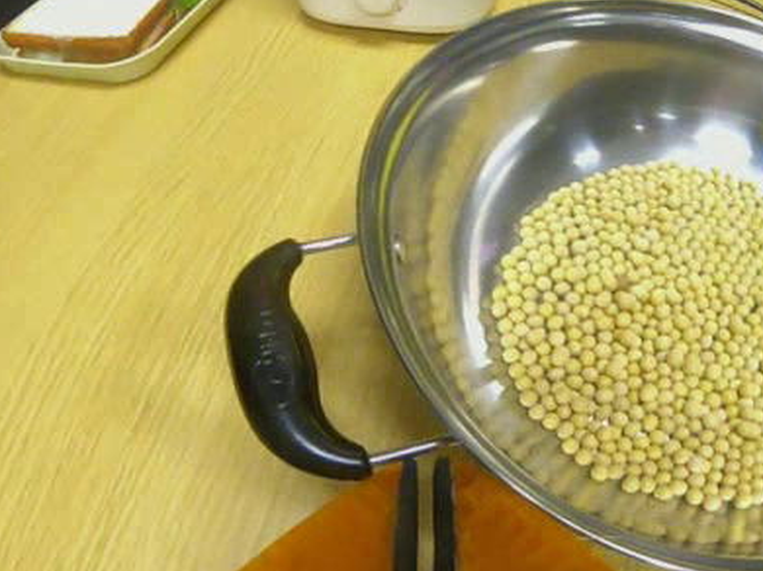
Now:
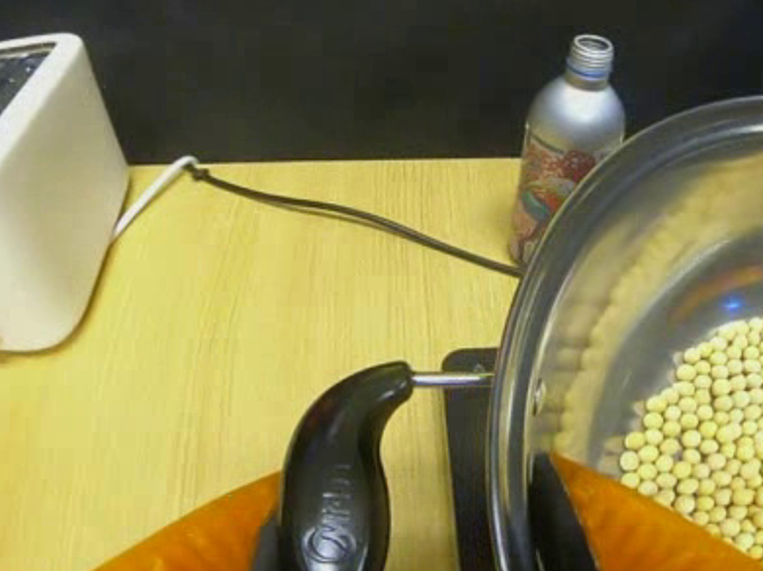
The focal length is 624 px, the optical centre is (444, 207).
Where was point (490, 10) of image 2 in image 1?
out of view
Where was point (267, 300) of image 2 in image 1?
hidden
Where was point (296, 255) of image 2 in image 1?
hidden
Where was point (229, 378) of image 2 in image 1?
hidden
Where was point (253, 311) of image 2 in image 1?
hidden
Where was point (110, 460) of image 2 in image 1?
hidden
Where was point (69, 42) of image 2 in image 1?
out of view
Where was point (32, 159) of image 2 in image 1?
out of view
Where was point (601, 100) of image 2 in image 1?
out of view
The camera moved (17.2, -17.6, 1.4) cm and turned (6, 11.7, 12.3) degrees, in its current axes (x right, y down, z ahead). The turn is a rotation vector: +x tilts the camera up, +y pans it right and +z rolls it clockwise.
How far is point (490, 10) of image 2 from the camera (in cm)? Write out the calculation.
Same point in image 1: out of view, so can't triangulate
Depth ≈ 57.7 cm
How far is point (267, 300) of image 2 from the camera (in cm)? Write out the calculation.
Same point in image 1: hidden, so can't triangulate
Depth ≈ 41.6 cm
